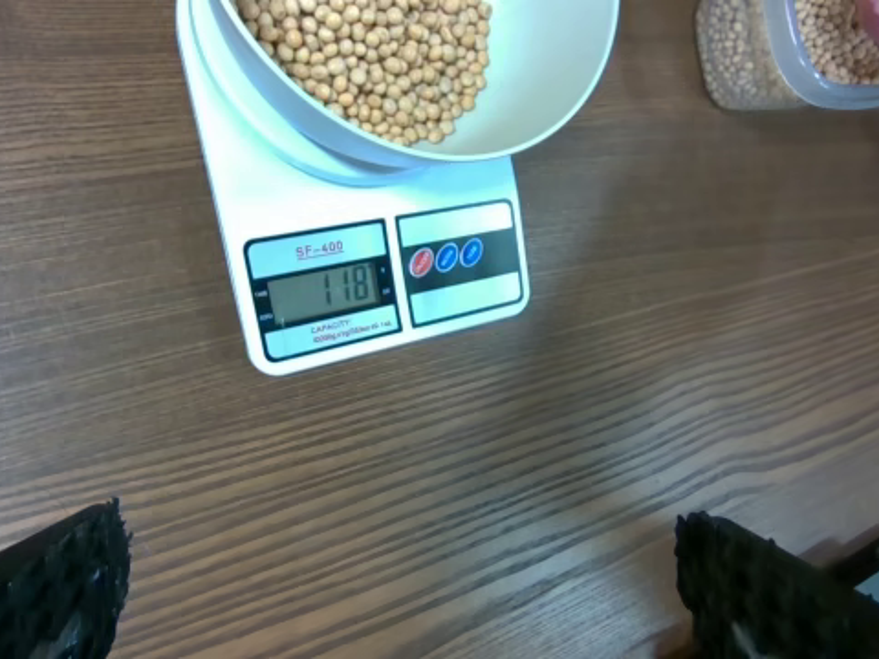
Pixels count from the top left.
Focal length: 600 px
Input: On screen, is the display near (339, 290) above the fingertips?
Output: Yes
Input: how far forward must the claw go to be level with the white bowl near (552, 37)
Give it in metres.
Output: Approx. 0.220 m
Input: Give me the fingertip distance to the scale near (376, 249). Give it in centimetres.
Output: Approx. 20.1 cm
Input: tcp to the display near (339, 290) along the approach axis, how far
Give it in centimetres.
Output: Approx. 18.6 cm
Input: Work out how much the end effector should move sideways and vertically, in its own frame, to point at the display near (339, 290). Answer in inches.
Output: Left: 1.4 in, down: 1.3 in
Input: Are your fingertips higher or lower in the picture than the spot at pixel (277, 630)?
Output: Higher
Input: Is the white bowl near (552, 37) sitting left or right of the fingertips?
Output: Right
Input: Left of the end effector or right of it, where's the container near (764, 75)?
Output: Right
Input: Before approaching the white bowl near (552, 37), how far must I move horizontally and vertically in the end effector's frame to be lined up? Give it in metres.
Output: Right: 0.059 m, up: 0.074 m
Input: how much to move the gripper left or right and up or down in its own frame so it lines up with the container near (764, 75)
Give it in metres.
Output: Right: 0.209 m, up: 0.054 m
